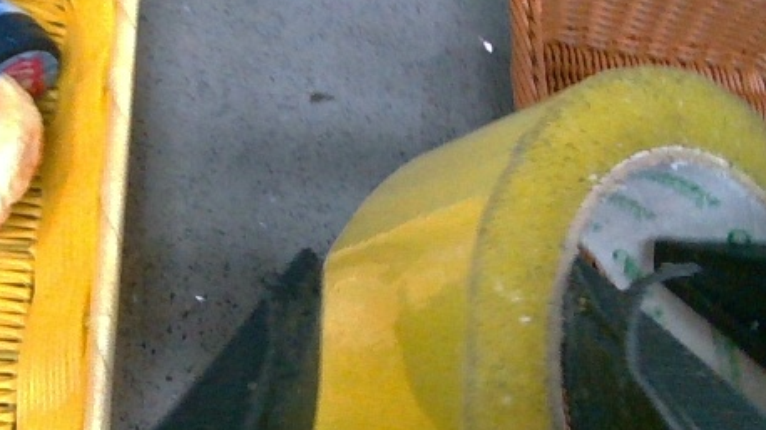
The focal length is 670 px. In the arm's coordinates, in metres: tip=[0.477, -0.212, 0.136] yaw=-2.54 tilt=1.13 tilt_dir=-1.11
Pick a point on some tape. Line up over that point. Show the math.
Tape: at (417, 308)
Where the gripper would land: (432, 273)
Offset right in the image: about -0.003 m
Offset up in the image: about -0.006 m
Image right, in the arm's axes = (cos(yaw), sin(yaw)) = (cos(-2.54), sin(-2.54)) = (-0.824, -0.566)
Image up, in the arm's axes = (-sin(yaw), cos(yaw)) = (0.566, -0.824)
Move = offset right * image right + offset up * image up = -0.003 * (-0.824, -0.566) + (-0.006) * (0.566, -0.824) = (-0.001, 0.007) m
Target = tip + move = (0.477, -0.212) + (-0.001, 0.007) = (0.476, -0.205) m
Length of the move = sqrt((-0.001)^2 + 0.007^2) = 0.007 m
Lined up before the move (within 0.02 m)? 0.007 < 0.02, so yes
